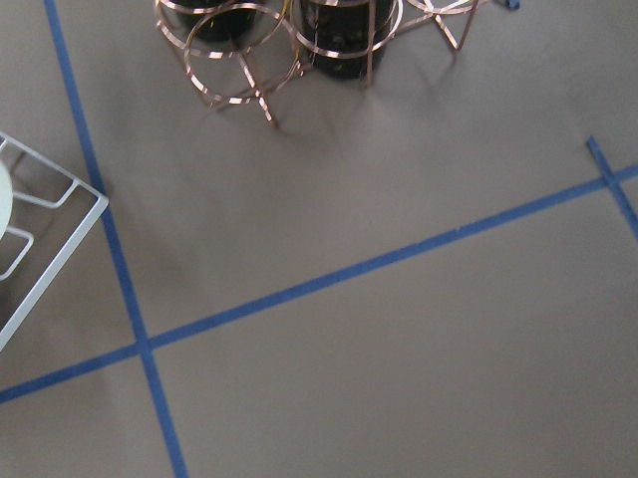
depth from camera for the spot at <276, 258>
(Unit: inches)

14.9 in.

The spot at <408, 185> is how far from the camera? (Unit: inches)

15.2 in.

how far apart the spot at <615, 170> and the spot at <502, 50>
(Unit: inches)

5.5 in.

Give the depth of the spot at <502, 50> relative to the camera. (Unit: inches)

16.0 in.

